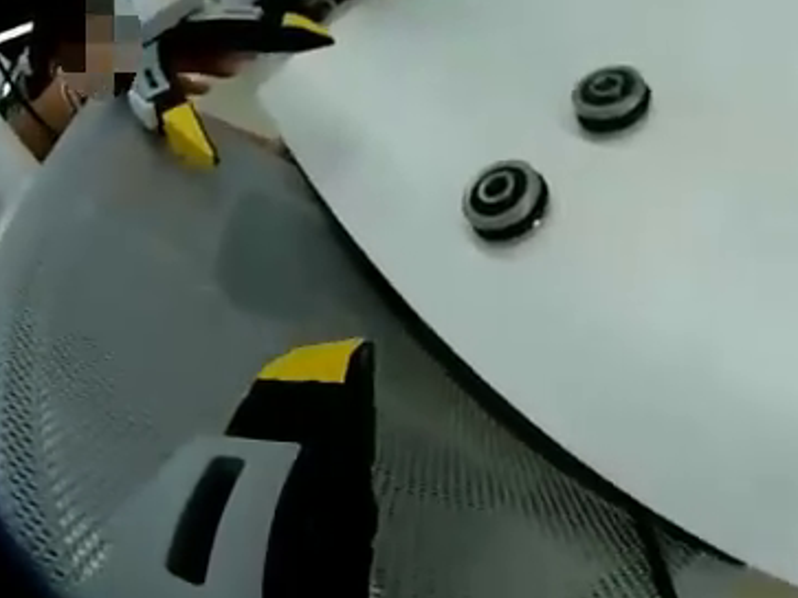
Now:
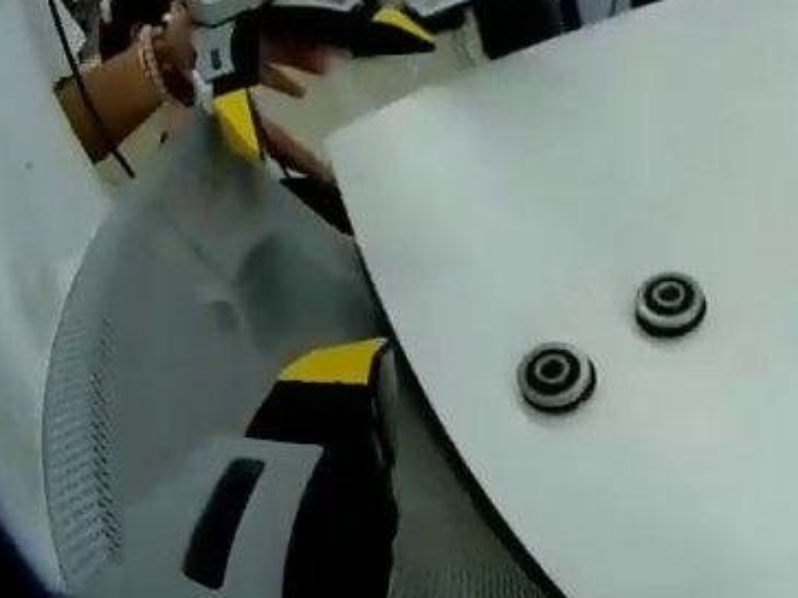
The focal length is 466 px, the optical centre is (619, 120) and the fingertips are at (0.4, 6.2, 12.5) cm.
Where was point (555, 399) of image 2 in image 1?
[504, 217]
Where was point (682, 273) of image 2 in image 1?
[618, 65]
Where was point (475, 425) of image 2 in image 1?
[430, 281]
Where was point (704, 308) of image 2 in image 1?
[647, 95]
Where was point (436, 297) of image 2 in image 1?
[373, 174]
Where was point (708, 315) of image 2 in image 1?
[653, 102]
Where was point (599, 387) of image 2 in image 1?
[551, 198]
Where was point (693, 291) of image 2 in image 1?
[633, 79]
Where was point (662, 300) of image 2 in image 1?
[600, 91]
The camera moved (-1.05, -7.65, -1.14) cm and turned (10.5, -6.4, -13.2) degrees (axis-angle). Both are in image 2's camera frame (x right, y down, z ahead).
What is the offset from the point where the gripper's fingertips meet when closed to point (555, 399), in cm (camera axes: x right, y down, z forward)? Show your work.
Same point in image 1: (504, 217)
Lens distortion: too large to triangulate
Depth by eye ≈ 21.8 cm
Right of the camera ≈ -3.5 cm
Down from the camera ≈ 15.0 cm
From the fingertips = (right, down, depth) - fingertips = (-3.5, 15.0, 21.8) - (0.4, 6.2, 12.5) = (-3.9, 8.8, 9.3) cm
Between the fingers? no
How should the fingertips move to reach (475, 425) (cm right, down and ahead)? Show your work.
Same point in image 1: (430, 281)
Lens distortion: too large to triangulate
Depth by eye ≈ 21.7 cm
Right of the camera ≈ -8.2 cm
Down from the camera ≈ 17.5 cm
From the fingertips = (right, down, depth) - fingertips = (-8.2, 17.5, 21.7) - (0.4, 6.2, 12.5) = (-8.6, 11.3, 9.2) cm
Between the fingers? no
